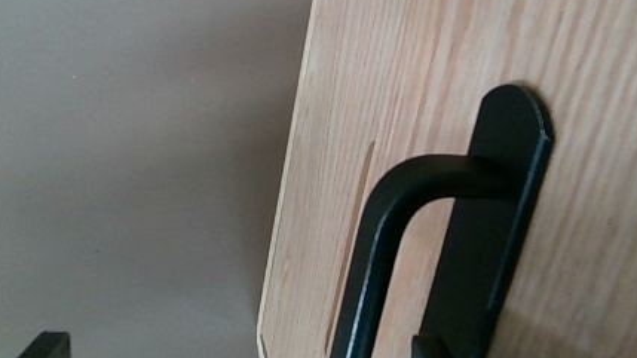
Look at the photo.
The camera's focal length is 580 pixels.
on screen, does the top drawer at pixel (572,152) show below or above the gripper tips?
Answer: Above.
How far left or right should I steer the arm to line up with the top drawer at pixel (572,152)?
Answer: 3.0 in right.
